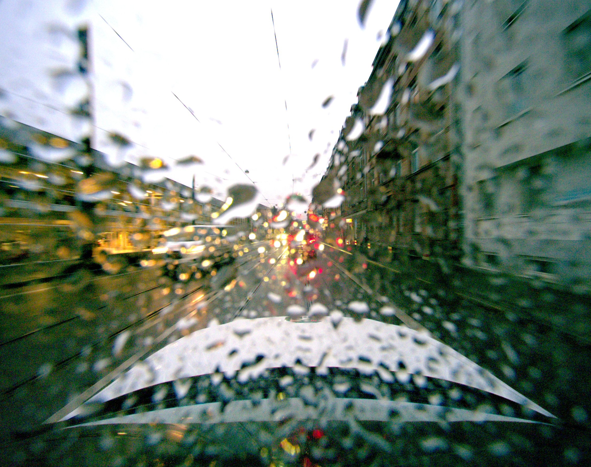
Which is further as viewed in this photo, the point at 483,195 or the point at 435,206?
the point at 435,206

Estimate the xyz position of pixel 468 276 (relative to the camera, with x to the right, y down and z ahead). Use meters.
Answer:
(5.54, 1.43, 7.24)

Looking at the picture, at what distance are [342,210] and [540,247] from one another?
1131 inches

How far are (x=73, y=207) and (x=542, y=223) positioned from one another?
2157 centimetres

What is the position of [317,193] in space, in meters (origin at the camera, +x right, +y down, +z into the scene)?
(2.82, -5.96, 34.98)

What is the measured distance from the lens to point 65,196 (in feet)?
44.3

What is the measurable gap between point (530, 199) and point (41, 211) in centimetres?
2205

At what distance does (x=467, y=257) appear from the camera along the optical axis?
29.9 feet

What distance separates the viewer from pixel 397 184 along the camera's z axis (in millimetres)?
14353

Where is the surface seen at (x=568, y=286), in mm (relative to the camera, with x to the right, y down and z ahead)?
(6817, 1354, 5614)

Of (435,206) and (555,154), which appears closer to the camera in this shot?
(555,154)

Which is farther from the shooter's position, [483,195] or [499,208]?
[483,195]

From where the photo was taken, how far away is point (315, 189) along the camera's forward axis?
34926 mm

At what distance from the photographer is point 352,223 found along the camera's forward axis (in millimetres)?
27990

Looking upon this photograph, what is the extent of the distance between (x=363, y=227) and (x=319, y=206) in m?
12.8

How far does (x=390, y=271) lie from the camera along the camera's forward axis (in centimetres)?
886

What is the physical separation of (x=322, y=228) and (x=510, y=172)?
3581cm

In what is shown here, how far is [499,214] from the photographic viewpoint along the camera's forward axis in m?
7.58

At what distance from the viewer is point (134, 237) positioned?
57.6ft

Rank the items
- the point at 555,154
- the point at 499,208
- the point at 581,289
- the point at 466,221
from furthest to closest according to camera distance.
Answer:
the point at 466,221, the point at 499,208, the point at 555,154, the point at 581,289

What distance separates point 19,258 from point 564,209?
22136 millimetres

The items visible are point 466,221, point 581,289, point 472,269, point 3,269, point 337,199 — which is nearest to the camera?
point 581,289

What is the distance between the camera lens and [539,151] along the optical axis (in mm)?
5753
